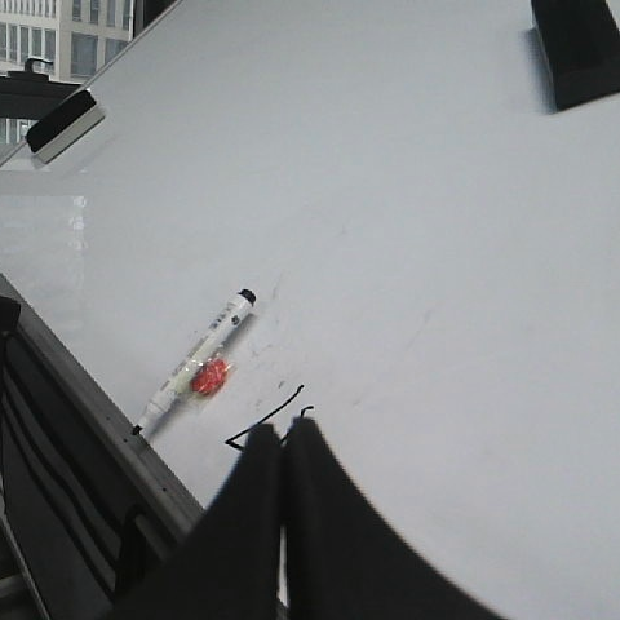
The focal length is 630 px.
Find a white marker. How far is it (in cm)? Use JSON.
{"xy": [238, 309], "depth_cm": 45.2}
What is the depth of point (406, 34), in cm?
61.7
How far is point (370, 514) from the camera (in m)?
0.081
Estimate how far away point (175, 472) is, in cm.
41.8
